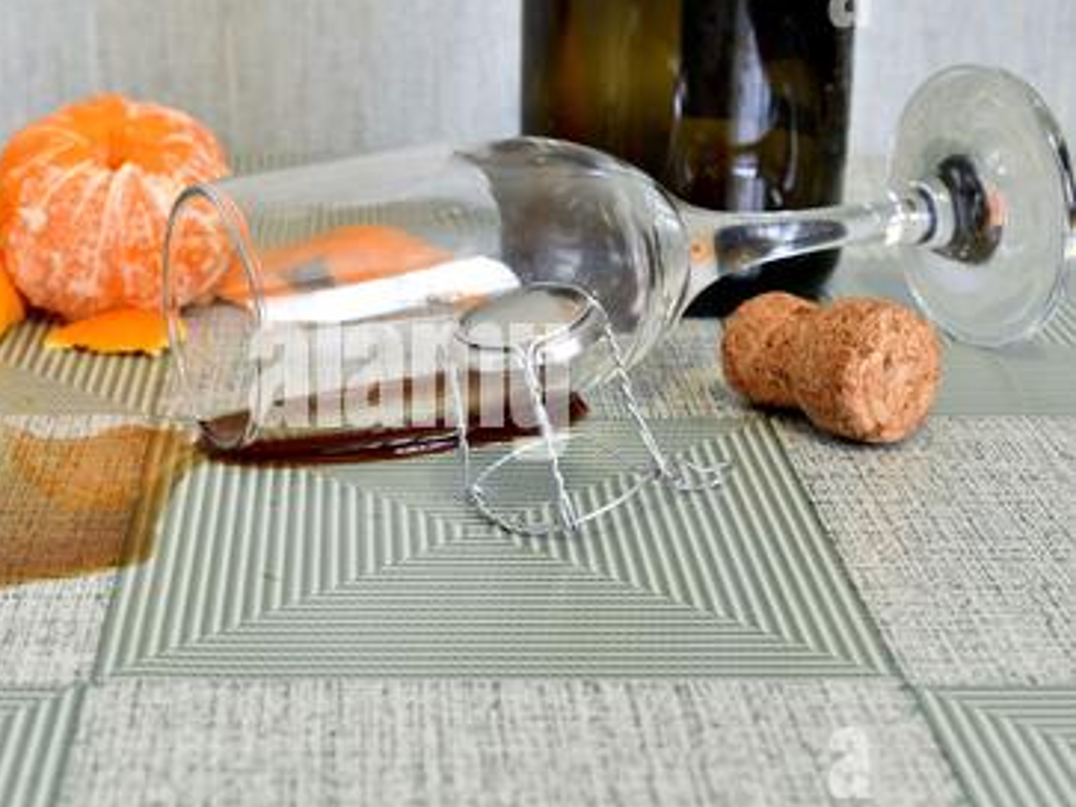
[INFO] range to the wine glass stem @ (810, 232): 71 cm
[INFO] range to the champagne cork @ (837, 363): 67 cm
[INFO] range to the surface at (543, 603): 61 cm
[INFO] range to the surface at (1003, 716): 58 cm
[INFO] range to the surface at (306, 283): 66 cm
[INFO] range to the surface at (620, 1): 74 cm
